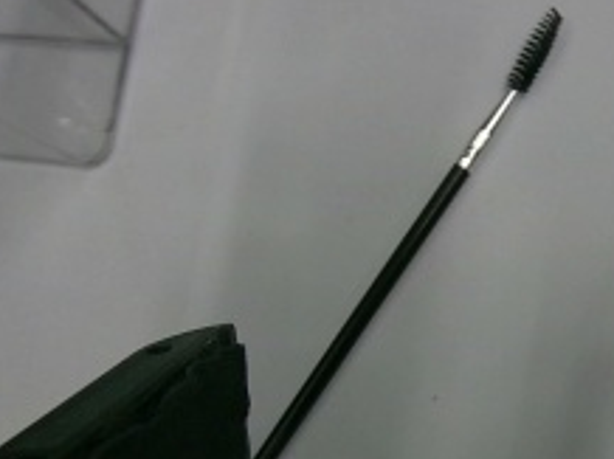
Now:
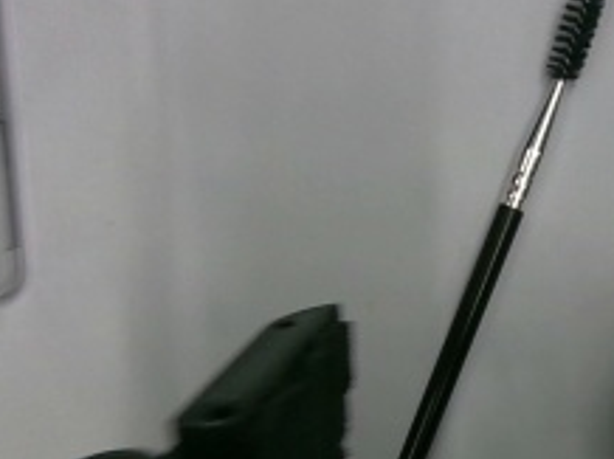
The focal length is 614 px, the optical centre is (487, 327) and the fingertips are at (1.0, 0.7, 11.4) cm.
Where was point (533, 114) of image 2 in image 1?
[490, 110]
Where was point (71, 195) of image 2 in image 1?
[159, 105]
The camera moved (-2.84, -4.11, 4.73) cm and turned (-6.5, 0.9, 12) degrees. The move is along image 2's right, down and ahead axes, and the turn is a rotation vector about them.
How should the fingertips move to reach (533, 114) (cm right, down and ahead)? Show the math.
In image 1: (490, 110)
Lens distortion: small
Corrected for the turn = (490, 110) rotated by (6.5, -0.9, -12) degrees = (425, 34)
Shift in x = 425 - 533 = -108 px
Pixels from centre = 425 - 487 = -62 px
Depth = (focal length * move right - pixels from centre * move ahead) / shift = (614 * (-2.84) - (-62) * 4.73) / (-108) = (-1743.76 - (-293.26)) / (-108) = -1450.5 / (-108) = 13.4 cm
Right of the camera = (x - centre x) * depth / focal length = (533 - 487) * 13.4 / 614 = 1.0 cm
Down from the camera = (y - centre y) * depth / focal length = (114 - 327) * 13.4 / 614 = -4.6 cm
Offset = (right, down, depth) - fingertips = (1.0, -4.6, 13.4) - (1.0, 0.7, 11.4) = (0.0, -5.3, 2.0) cm
Is that point where the fingertips would close? no
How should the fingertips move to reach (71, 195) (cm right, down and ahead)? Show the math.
In image 1: (159, 105)
Lens distortion: small
Corrected for the turn = (159, 105) rotated by (6.5, -0.9, -12) degrees = (83, 100)
Shift in y = 100 - 195 = -95 px
Pixels from centre = 100 - 327 = -227 px
Depth = (focal length * move down - pixels from centre * move ahead) / shift = (614 * (-4.11) - (-227) * 4.73) / (-95) = (-2523.54 - (-1073.71)) / (-95) = -1449.83 / (-95) = 15.3 cm
Right of the camera = (x - centre x) * depth / focal length = (71 - 487) * 15.3 / 614 = -10.4 cm
Down from the camera = (y - centre y) * depth / focal length = (195 - 327) * 15.3 / 614 = -3.3 cm
Offset = (right, down, depth) - fingertips = (-10.4, -3.3, 15.3) - (1.0, 0.7, 11.4) = (-11.4, -4.0, 3.9) cm
Is that point where the fingertips would close? no
